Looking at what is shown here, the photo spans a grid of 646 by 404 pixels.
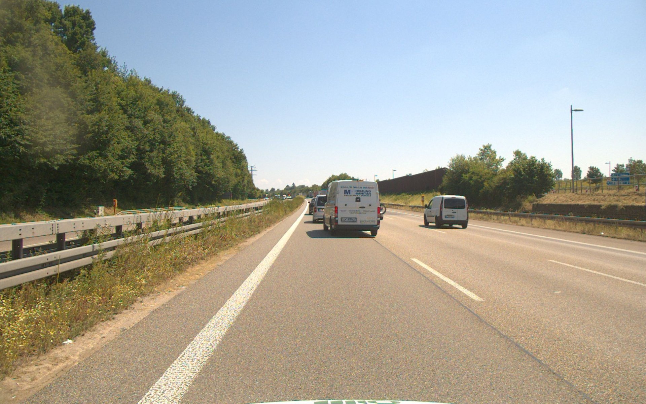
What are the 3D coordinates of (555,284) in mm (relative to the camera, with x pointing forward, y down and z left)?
(10260, 1546, -4291)

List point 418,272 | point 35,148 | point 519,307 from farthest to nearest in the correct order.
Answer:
point 35,148, point 418,272, point 519,307

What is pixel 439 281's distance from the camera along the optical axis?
1051 centimetres

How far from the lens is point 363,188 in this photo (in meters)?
21.6

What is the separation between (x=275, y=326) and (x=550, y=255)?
1132 centimetres

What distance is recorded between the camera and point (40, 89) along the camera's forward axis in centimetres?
4711

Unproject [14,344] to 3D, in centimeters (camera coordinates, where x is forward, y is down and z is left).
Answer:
(507, 130, 293)

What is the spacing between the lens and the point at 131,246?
34.8 feet

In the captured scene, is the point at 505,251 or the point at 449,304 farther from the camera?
the point at 505,251

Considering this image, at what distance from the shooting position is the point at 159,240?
13.2 m

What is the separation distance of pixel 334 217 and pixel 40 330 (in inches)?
658

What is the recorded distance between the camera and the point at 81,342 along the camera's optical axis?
6000 mm

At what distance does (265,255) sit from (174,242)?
3277 mm

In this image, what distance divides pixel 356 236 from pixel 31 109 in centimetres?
3355

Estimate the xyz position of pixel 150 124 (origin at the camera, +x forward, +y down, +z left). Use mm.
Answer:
(76783, -10047, 25051)

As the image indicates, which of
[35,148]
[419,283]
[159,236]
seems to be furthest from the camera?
[35,148]

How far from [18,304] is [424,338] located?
182 inches

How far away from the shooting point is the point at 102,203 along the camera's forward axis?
6869 cm

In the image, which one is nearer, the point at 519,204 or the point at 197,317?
the point at 197,317

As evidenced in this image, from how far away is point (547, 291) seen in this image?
31.3ft

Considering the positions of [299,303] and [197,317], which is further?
[299,303]

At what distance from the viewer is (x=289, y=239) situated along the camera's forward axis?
21.0m

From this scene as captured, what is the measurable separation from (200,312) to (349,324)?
2.16m
